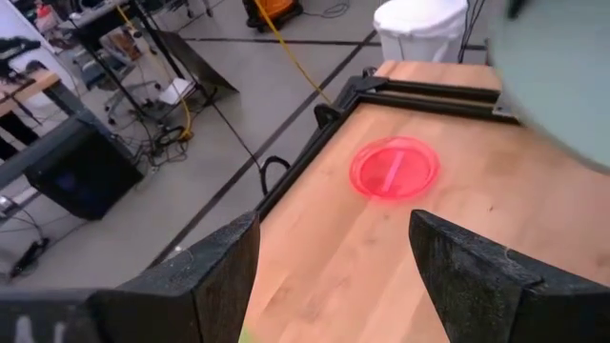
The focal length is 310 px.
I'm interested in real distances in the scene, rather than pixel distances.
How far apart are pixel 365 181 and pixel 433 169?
11.8cm

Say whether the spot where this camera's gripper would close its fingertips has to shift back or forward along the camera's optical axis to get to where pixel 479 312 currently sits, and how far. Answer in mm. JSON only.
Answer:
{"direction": "back", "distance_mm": 40}

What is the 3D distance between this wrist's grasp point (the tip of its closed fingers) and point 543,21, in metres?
0.286

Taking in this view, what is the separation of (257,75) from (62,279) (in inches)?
85.01

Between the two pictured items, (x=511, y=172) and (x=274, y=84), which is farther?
(x=274, y=84)

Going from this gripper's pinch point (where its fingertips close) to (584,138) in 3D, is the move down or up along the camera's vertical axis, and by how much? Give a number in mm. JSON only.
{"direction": "up", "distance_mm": 44}

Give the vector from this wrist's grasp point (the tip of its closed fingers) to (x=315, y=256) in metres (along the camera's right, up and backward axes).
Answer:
(0.003, -0.111, -0.380)

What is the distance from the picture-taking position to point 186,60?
263.6 cm

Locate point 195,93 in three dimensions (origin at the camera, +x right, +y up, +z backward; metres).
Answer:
(-1.052, 0.760, -2.899)

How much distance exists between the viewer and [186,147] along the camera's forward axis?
242.7cm

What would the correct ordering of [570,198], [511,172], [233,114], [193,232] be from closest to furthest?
[570,198]
[511,172]
[193,232]
[233,114]

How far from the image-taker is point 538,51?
0.256 m

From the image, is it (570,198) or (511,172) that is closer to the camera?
(570,198)

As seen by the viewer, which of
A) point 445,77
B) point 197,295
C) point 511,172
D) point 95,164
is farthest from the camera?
point 95,164

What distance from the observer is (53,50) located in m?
2.902

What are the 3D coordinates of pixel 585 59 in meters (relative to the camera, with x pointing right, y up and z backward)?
(0.229, 0.095, -0.252)

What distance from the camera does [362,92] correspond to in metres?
0.722

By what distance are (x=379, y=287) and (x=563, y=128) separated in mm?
294

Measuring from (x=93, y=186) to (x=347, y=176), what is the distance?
2152 millimetres

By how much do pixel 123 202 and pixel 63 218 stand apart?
492 millimetres

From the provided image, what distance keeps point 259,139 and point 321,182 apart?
5.499 ft

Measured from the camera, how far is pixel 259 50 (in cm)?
332.5

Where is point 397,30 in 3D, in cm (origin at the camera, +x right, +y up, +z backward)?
(39.9, 63.5, -135.7)

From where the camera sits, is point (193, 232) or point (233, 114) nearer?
point (193, 232)

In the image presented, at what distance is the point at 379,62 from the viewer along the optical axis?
97.92 inches

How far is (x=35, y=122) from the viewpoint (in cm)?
253.9

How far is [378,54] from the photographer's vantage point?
257.3 centimetres
